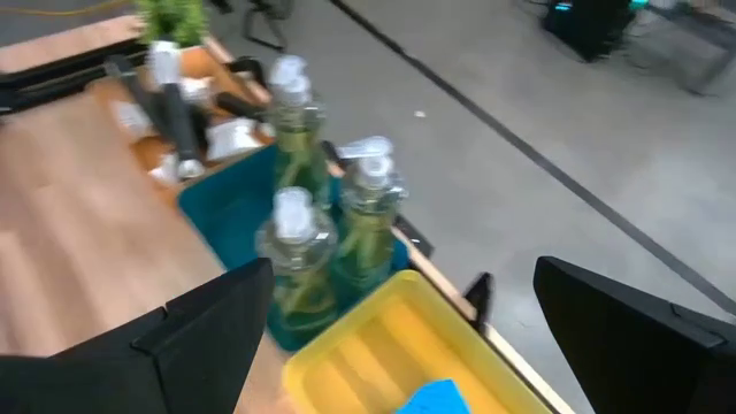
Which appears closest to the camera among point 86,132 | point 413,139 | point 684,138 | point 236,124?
point 236,124

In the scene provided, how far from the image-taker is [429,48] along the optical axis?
229.3 centimetres

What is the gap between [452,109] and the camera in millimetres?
2009

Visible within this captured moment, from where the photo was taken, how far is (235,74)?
2.188ft

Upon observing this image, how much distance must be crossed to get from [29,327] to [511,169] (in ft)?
5.83

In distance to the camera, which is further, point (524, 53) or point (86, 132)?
point (524, 53)

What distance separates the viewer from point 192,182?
474mm

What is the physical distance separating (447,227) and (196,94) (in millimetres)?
1197

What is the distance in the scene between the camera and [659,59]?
8.063 feet

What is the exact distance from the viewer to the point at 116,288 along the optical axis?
454mm

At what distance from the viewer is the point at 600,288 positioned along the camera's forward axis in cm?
8.2

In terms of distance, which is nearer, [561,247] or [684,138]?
[561,247]

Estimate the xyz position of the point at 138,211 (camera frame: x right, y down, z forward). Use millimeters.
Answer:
(-332, 5, 517)

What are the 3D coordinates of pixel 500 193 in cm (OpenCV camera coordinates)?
(57.9, -6.3, 172.5)

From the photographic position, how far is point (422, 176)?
1733 mm

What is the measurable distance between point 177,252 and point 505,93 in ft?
6.77

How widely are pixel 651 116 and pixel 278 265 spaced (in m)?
2.58
